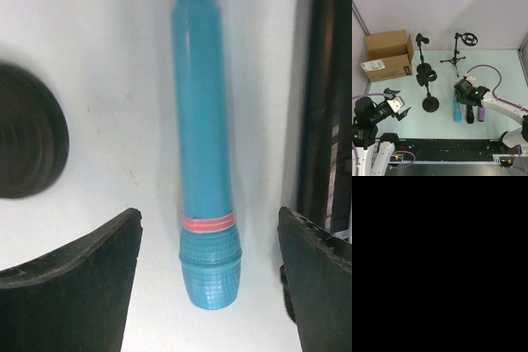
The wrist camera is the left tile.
left or right for the black microphone at [332, 111]
Right

remaining gripper advance to the turquoise microphone at [205, 147]? Give it in cm. Roughly is fine. Spell it out.
Six centimetres

How far forward along the tool axis does the black microphone at [332, 111] sit relative to the gripper's fingertips? Give it in cm. Roughly is fine. Spell it out.
Six centimetres

